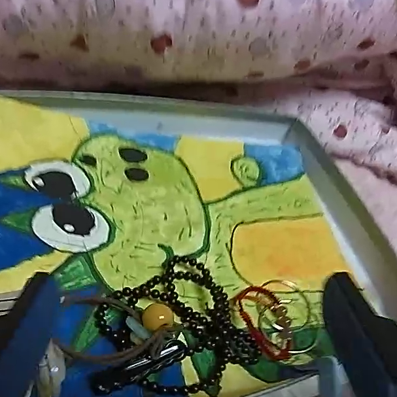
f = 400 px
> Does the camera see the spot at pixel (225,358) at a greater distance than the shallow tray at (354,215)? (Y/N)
N.
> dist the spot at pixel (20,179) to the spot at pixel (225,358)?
Around 19.1 centimetres.
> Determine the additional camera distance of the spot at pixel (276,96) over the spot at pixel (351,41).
Around 10.1 centimetres.
